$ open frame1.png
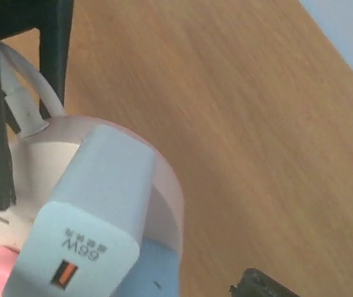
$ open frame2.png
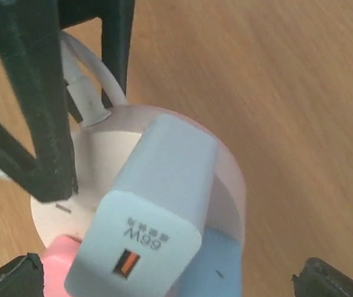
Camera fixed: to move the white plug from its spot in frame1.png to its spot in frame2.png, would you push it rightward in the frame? Yes.
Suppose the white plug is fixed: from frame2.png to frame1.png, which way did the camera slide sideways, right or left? Right.
